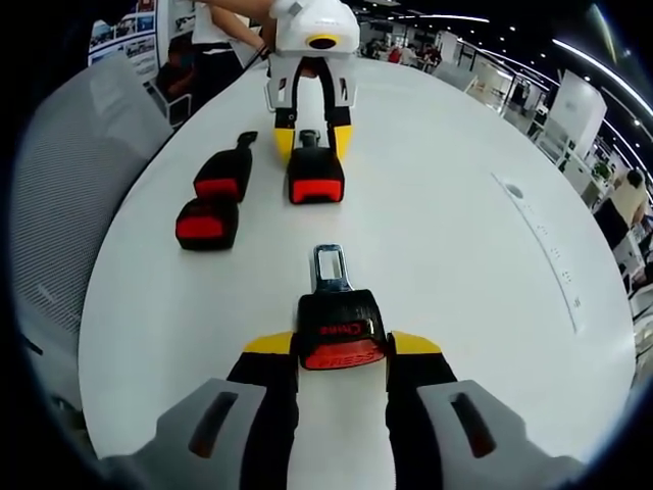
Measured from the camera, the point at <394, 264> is 0.173 m away.
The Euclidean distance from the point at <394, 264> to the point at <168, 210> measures 0.239 m.
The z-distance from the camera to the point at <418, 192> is 0.234 m.
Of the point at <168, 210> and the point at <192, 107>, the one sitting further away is the point at <192, 107>.
